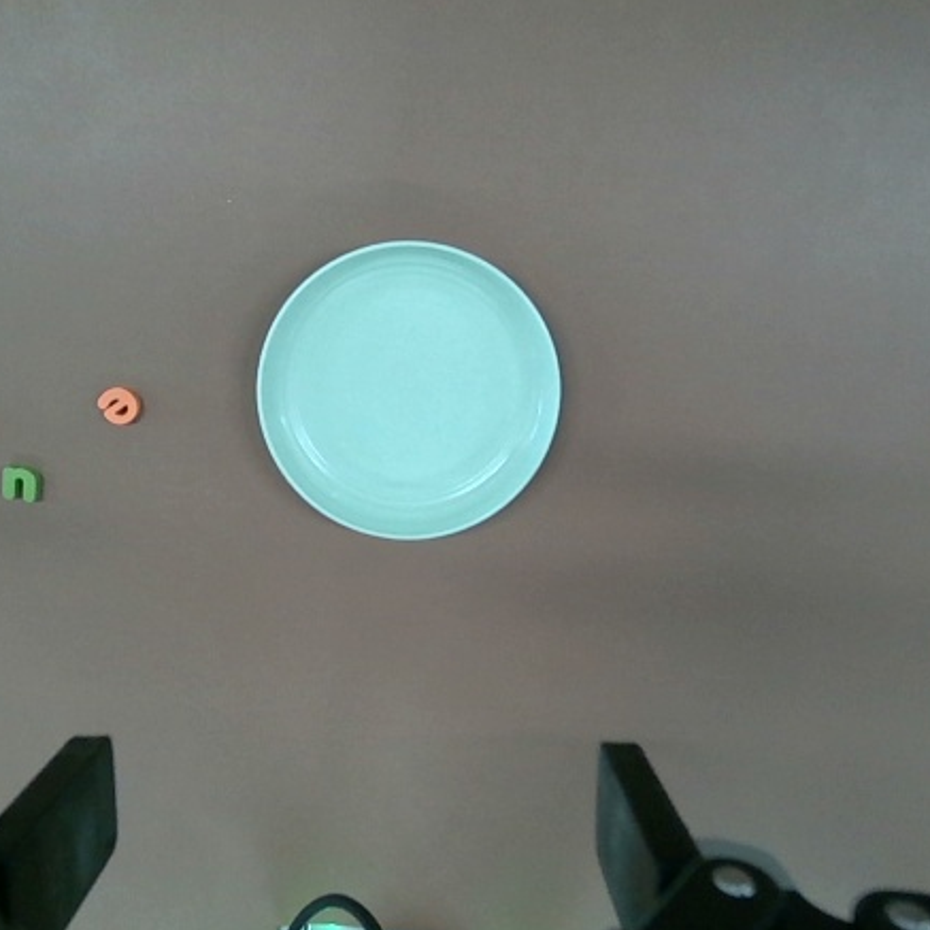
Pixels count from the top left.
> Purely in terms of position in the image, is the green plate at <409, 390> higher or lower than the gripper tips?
higher
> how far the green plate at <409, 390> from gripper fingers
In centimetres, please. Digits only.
41.0
